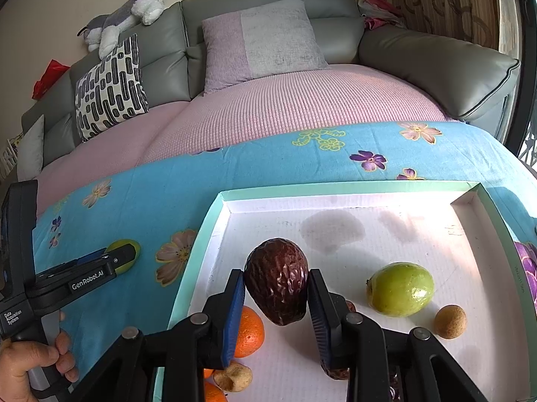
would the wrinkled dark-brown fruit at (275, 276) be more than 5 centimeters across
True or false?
false
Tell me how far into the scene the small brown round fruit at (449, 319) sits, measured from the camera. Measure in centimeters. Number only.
11.2
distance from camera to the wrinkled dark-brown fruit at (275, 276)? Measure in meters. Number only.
0.105
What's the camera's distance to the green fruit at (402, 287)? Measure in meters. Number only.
0.125
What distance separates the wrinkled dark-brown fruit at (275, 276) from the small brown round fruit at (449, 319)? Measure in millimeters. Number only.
130
